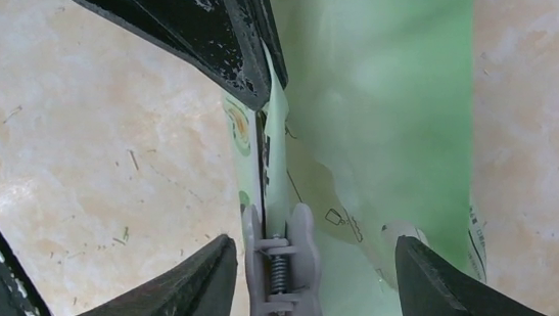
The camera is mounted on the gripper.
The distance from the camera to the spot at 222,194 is 14 inches.
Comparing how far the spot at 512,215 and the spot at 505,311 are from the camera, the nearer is the spot at 505,311.
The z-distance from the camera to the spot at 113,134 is 14 inches.
